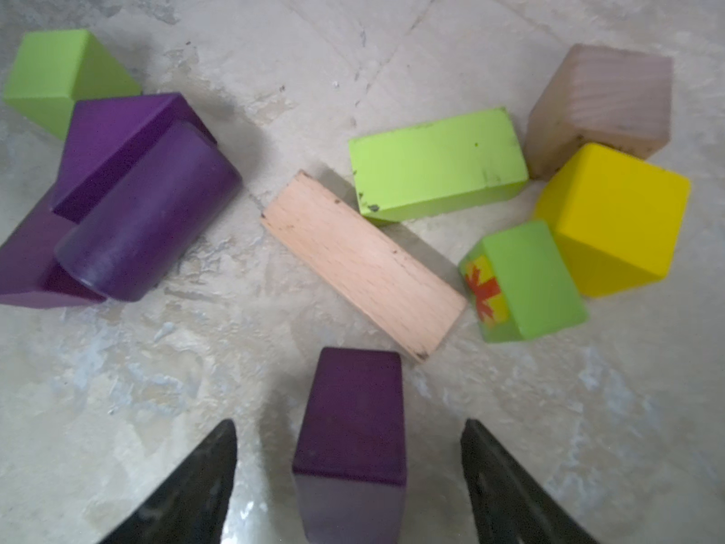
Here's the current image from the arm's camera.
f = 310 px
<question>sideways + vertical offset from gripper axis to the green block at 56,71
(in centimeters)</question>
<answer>To line the gripper up with the green block at 56,71 in its own frame, it should move 11.3 cm to the left and 9.9 cm up.</answer>
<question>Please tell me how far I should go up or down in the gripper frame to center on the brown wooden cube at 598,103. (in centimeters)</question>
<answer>For the arm to point straight at the brown wooden cube at 598,103, its up/down shift in the tool frame is 8.9 cm up.</answer>
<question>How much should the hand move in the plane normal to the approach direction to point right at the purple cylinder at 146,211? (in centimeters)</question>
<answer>To center the purple cylinder at 146,211 on the tool axis, the gripper moves 6.9 cm to the left and 5.8 cm up.</answer>
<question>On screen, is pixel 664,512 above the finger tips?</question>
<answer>No.</answer>
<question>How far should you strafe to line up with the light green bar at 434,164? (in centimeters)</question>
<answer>The sideways correction needed to align the end effector with the light green bar at 434,164 is 2.9 cm to the right.</answer>
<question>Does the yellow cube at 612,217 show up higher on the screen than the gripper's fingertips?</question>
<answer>Yes.</answer>
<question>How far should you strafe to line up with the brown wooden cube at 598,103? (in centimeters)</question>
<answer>The sideways correction needed to align the end effector with the brown wooden cube at 598,103 is 7.6 cm to the right.</answer>
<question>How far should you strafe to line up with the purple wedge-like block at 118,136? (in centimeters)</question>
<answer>The sideways correction needed to align the end effector with the purple wedge-like block at 118,136 is 8.2 cm to the left.</answer>
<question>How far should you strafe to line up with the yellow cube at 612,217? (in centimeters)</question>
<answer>The sideways correction needed to align the end effector with the yellow cube at 612,217 is 7.3 cm to the right.</answer>
